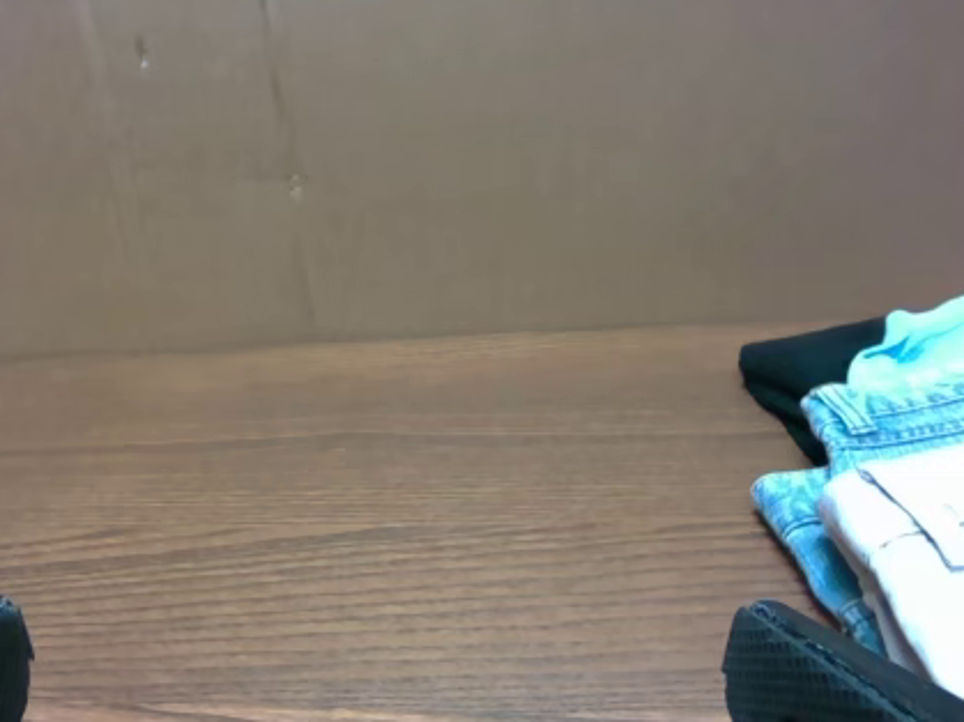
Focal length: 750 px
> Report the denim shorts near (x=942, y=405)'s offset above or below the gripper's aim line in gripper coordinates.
Down by 9.8 cm.
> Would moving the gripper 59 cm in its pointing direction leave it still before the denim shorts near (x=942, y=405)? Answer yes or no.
No.
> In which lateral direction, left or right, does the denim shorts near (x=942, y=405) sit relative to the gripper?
Right.
